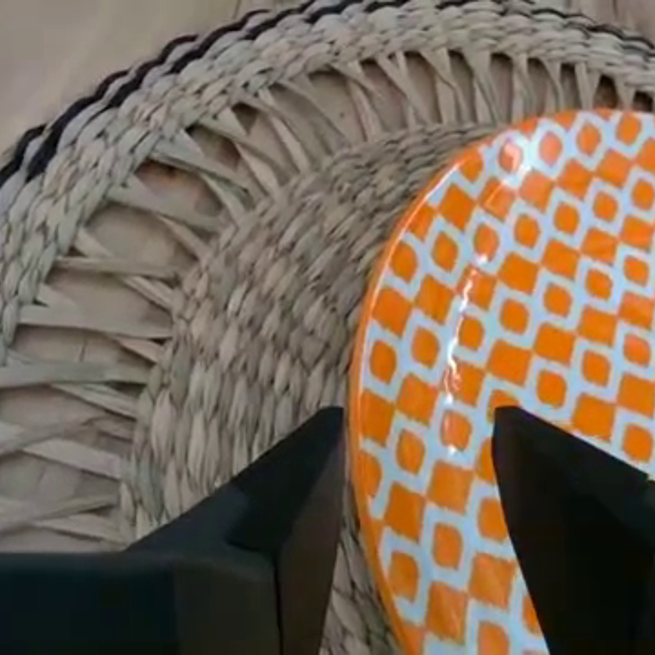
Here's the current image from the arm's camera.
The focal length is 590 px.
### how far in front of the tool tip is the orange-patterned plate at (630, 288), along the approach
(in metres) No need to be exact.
0.08

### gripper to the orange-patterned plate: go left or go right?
right

